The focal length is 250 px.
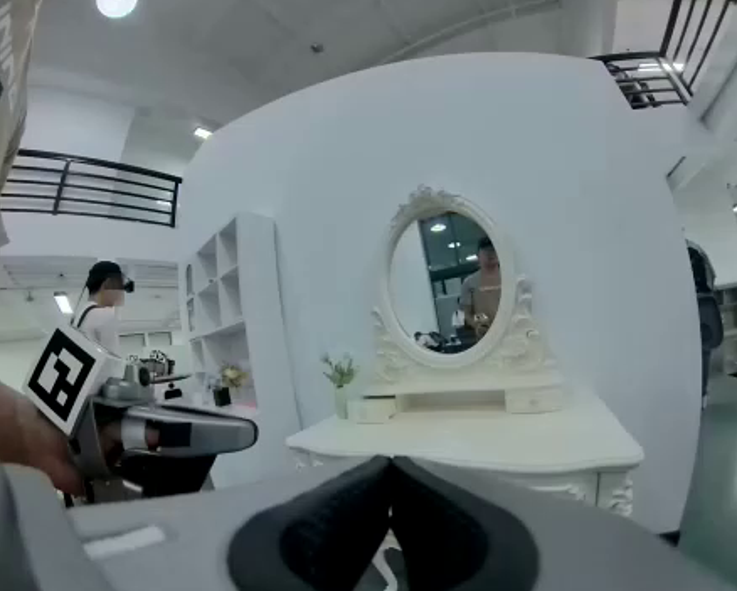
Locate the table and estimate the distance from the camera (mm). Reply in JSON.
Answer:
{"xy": [475, 441], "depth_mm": 555}

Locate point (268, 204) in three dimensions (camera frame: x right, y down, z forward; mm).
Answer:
(-673, -618, 1655)

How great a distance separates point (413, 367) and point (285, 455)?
1.016m

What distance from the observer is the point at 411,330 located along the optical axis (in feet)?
3.463

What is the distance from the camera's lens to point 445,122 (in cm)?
100.6

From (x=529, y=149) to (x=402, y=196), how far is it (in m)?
0.550

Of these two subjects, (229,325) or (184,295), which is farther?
(184,295)

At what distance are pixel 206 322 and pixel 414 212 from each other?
1642 millimetres

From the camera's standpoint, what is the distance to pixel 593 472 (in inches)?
12.31

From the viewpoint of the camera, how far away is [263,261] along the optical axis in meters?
1.505

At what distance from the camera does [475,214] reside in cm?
89.1

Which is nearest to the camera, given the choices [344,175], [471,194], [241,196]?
[471,194]

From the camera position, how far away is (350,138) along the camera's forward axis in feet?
4.239

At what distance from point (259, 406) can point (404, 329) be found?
93.8cm

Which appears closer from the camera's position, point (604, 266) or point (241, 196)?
point (604, 266)

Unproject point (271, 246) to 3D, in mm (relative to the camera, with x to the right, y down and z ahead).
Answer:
(-606, -313, 1568)

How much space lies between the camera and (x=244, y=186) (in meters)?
1.860

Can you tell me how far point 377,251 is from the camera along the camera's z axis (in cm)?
112.9
